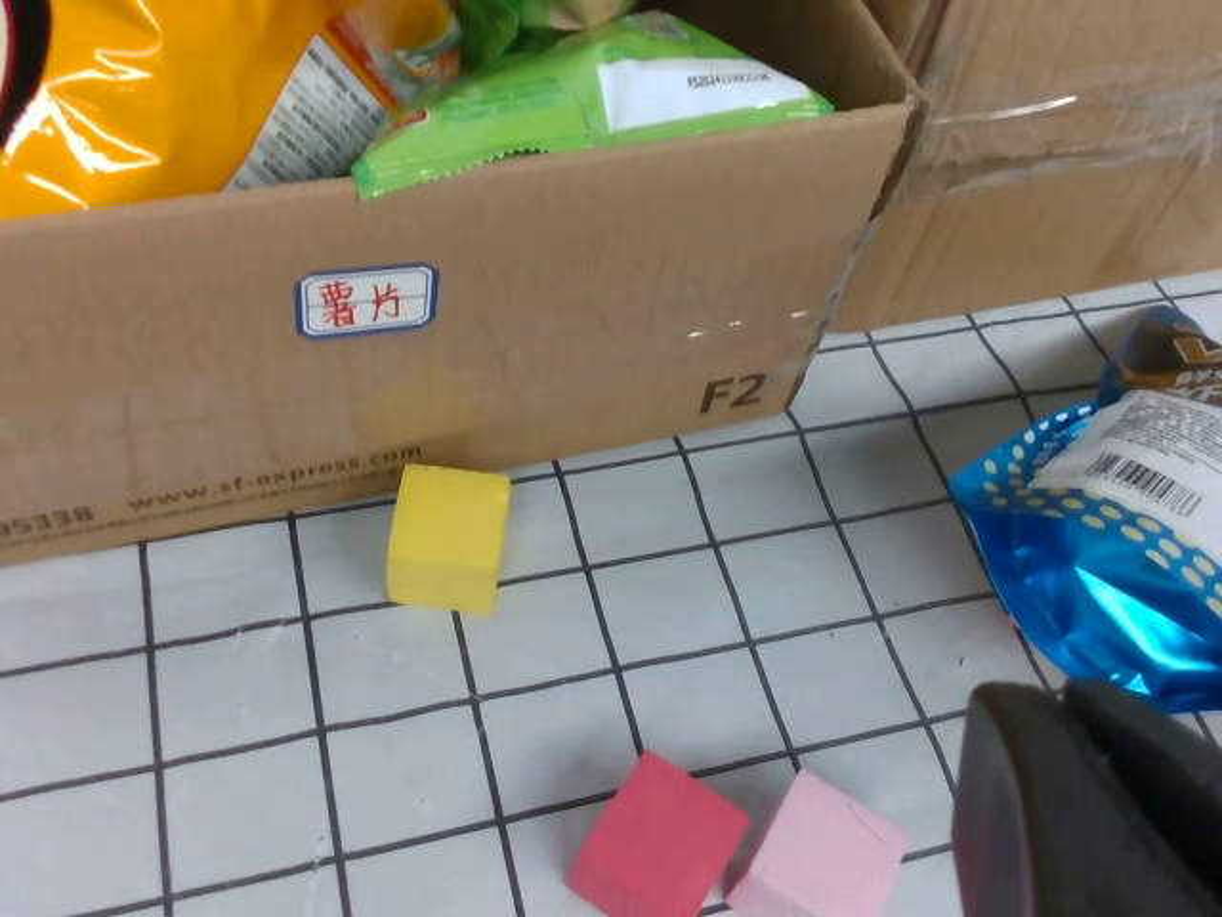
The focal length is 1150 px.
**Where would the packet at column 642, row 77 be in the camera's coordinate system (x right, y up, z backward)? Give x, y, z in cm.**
(1.0, 11.1, -32.3)

